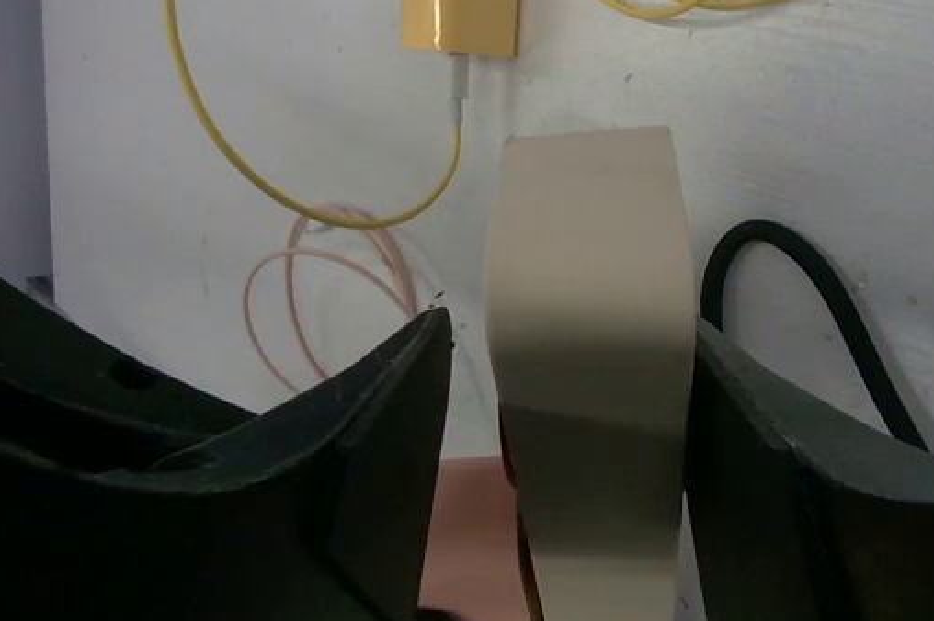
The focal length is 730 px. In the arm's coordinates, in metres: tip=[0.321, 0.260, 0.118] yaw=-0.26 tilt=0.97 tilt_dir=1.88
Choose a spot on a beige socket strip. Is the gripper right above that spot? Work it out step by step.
Beige socket strip: at (592, 302)
Going straight down, the gripper lands at: (762, 267)
Gap right in the image: about 0.036 m, ignoring height (the point only appears left of the landing spot because of the viewpoint)
Gap up in the image: about 0.016 m, ignoring height (the point only appears below the landing spot because of the viewpoint)
Image right, in the arm's axes = (cos(yaw), sin(yaw)) = (cos(-0.26), sin(-0.26)) = (0.966, -0.257)
Image up, in the arm's axes = (-sin(yaw), cos(yaw)) = (0.257, 0.966)
Move = gap right * image right + gap up * image up = 0.036 * (0.966, -0.257) + 0.016 * (0.257, 0.966) = (0.039, 0.006) m
Target = tip + move = (0.321, 0.260) + (0.039, 0.006) = (0.360, 0.266) m
Length of the move = sqrt(0.039^2 + 0.006^2) = 0.039 m
Lined up (within 0.02 m)? 0.039 >= 0.02, so no
